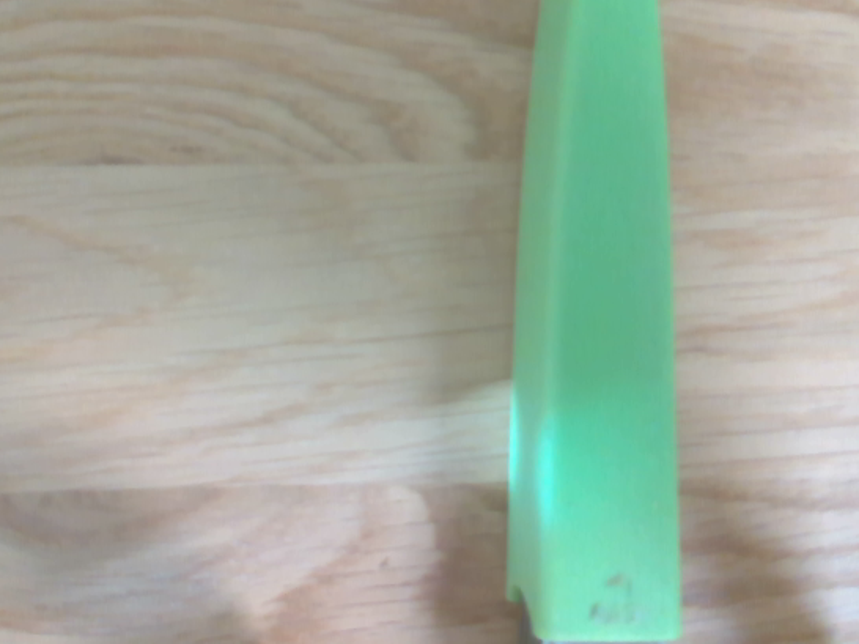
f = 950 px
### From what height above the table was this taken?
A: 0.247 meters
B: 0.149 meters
B

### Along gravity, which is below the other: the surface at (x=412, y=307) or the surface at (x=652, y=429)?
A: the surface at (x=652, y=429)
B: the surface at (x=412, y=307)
B

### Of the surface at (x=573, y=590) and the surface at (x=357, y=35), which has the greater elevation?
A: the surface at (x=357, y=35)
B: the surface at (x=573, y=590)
B

